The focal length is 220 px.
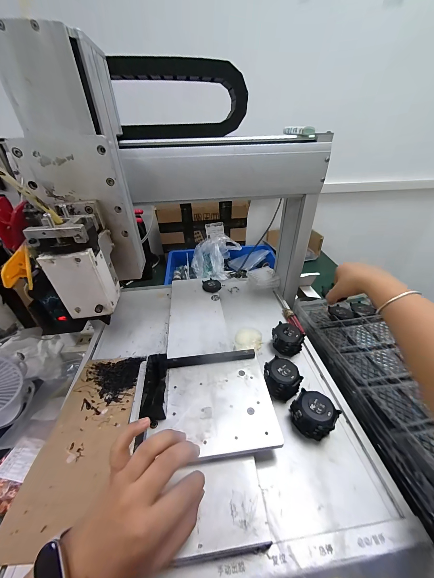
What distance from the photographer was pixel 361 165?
1.295 meters

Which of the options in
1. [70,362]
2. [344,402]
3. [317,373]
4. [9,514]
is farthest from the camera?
[70,362]

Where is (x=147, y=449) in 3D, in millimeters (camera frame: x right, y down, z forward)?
(-65, 149, 204)

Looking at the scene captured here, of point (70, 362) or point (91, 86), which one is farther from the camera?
point (70, 362)

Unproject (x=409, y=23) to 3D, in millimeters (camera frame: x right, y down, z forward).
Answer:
(837, -1157, 956)

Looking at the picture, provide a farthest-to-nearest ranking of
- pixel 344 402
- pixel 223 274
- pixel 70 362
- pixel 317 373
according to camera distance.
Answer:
1. pixel 223 274
2. pixel 70 362
3. pixel 317 373
4. pixel 344 402

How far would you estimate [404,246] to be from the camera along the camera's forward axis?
1.223 meters

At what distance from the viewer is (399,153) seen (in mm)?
1156

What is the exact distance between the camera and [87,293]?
27.9cm

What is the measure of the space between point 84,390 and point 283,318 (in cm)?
41.7

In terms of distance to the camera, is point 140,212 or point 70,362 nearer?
point 70,362

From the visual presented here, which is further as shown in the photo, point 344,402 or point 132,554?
point 344,402

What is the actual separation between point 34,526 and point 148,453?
0.194 m

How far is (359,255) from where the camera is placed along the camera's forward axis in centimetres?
139.4

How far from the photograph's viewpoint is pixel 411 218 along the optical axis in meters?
1.162

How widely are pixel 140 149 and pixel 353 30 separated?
1495 mm

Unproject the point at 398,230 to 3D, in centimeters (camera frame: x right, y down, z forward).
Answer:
(101.1, -32.4, 122.1)

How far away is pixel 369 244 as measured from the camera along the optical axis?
134.2 cm

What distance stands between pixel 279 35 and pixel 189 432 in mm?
1873

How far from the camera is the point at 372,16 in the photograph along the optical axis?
101.3 centimetres

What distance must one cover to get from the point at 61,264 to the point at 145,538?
26.9cm

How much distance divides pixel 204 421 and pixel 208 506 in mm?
83

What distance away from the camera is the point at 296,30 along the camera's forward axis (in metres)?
1.169
